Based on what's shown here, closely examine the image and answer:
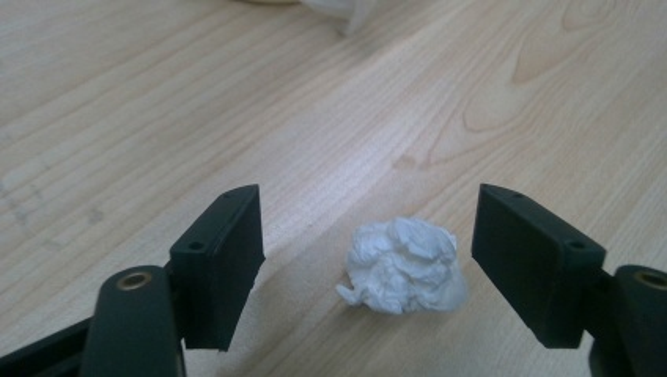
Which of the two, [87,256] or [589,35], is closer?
[87,256]

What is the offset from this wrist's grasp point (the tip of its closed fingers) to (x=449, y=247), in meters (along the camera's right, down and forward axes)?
(0.032, 0.013, 0.008)

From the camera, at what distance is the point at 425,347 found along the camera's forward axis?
121mm

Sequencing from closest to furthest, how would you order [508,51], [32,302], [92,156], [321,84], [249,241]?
1. [249,241]
2. [32,302]
3. [92,156]
4. [321,84]
5. [508,51]

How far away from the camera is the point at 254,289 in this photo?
0.404 feet

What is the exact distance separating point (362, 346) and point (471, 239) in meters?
0.06

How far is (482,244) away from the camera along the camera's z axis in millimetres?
97

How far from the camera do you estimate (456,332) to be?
4.88 inches

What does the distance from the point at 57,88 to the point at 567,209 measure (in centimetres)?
23.1

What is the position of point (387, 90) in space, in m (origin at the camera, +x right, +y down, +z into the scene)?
(0.026, -0.048, 0.165)

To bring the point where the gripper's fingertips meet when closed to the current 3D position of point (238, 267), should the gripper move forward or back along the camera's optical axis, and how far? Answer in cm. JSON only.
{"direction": "back", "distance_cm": 3.4}

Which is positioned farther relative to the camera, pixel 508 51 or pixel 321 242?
pixel 508 51

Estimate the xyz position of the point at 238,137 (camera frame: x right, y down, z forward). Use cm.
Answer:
(-4.1, -2.2, 14.7)

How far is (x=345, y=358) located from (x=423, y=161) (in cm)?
8.6

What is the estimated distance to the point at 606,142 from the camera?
0.17 meters

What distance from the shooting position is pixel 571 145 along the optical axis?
0.537 feet

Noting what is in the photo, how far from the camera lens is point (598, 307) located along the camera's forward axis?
2.56 inches

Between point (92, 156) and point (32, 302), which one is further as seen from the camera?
point (92, 156)

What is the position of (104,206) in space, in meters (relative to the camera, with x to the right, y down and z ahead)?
(-0.088, 0.007, 0.130)

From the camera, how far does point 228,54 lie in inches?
6.49

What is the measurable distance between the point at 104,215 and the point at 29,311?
38mm

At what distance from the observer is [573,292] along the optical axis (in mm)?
69

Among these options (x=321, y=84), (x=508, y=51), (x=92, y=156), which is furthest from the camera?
(x=508, y=51)

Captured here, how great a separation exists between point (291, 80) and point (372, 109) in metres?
0.04

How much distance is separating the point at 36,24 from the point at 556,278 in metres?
0.23

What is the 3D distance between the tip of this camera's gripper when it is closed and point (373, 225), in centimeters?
2.0

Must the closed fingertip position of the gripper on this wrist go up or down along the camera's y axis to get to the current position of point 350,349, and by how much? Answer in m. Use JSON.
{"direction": "down", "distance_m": 0.048}
